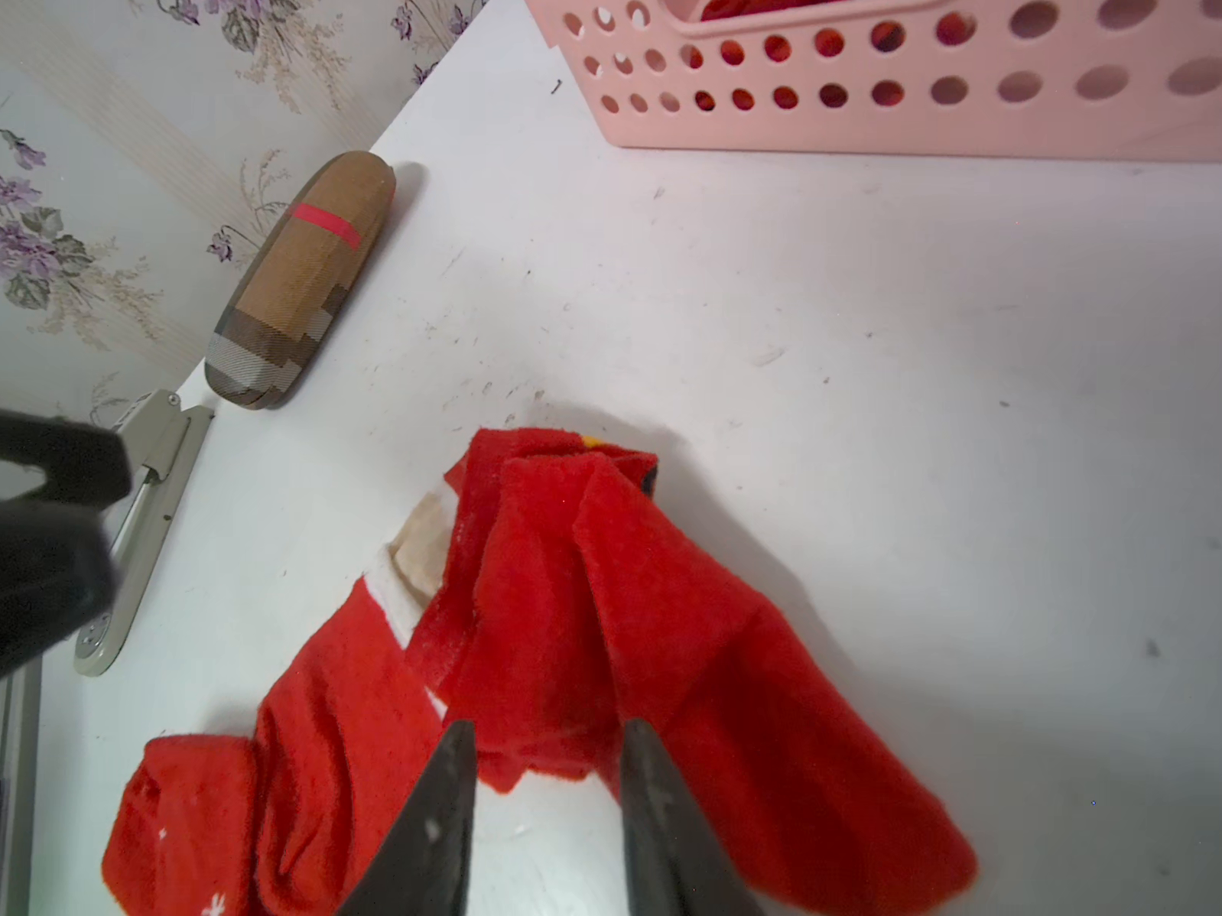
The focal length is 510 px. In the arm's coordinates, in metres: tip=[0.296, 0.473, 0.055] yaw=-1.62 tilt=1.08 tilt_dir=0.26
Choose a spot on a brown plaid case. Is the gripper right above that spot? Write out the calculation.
Brown plaid case: at (281, 312)
Where the gripper would land: (600, 754)
Offset right in the picture ≈ -0.169 m
Offset up in the picture ≈ 0.198 m
Picture right, in the arm's axes = (cos(yaw), sin(yaw)) = (cos(-1.62), sin(-1.62)) = (-0.049, -0.999)
Picture up, in the arm's axes = (-sin(yaw), cos(yaw)) = (0.999, -0.049)
Move = offset right × picture right + offset up × picture up = -0.169 × (-0.049, -0.999) + 0.198 × (0.999, -0.049) = (0.206, 0.159) m
Target = tip + move = (0.296, 0.473) + (0.206, 0.159) = (0.502, 0.632) m
Distance to move = √(0.206² + 0.159²) = 0.260 m
Lined up (within 0.02 m)? 0.260 ≥ 0.02, so no
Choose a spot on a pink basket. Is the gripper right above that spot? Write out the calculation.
Pink basket: at (1138, 79)
Where the gripper would land: (600, 754)
Offset right in the picture ≈ 0.137 m
Offset up in the picture ≈ 0.119 m
Picture right, in the arm's axes = (cos(yaw), sin(yaw)) = (cos(-1.62), sin(-1.62)) = (-0.049, -0.999)
Picture up, in the arm's axes = (-sin(yaw), cos(yaw)) = (0.999, -0.049)
Move = offset right × picture right + offset up × picture up = 0.137 × (-0.049, -0.999) + 0.119 × (0.999, -0.049) = (0.112, -0.143) m
Target = tip + move = (0.296, 0.473) + (0.112, -0.143) = (0.408, 0.330) m
Distance to move = √(0.112² + (-0.143)²) = 0.182 m
Lined up (within 0.02 m)? 0.182 ≥ 0.02, so no
